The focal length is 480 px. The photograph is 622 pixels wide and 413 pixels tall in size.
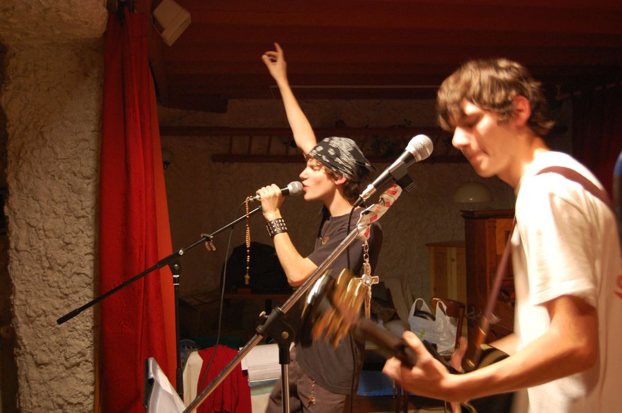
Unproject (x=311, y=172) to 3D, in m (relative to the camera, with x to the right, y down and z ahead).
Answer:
(0.00, -0.13, 1.79)

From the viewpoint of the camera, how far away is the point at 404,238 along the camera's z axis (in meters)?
5.56

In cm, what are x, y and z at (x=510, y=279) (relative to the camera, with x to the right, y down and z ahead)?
(116, 43, 282)

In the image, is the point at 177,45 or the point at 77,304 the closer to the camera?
the point at 77,304

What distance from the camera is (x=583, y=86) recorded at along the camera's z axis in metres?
4.64

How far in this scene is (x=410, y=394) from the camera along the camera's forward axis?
152 inches

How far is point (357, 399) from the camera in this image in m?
3.77

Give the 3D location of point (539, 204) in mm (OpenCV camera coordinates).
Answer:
(363, -3, 767)

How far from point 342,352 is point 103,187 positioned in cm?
113

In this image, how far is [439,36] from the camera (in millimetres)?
3297

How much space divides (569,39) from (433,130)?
1.93 m

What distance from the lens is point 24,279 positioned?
1.85 meters

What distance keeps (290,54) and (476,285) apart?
6.79ft

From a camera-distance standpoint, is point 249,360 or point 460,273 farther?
point 460,273

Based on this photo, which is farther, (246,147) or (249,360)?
(246,147)

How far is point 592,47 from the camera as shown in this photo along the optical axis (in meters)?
3.73

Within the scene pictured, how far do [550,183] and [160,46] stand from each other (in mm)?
2975

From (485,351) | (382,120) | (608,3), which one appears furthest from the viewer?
(382,120)

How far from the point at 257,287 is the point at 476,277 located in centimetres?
198

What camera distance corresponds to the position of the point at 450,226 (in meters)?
5.67

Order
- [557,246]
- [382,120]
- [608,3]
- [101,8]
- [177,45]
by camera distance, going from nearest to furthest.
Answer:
1. [557,246]
2. [101,8]
3. [608,3]
4. [177,45]
5. [382,120]

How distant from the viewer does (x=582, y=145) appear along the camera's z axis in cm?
466

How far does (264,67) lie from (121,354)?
2.52 meters
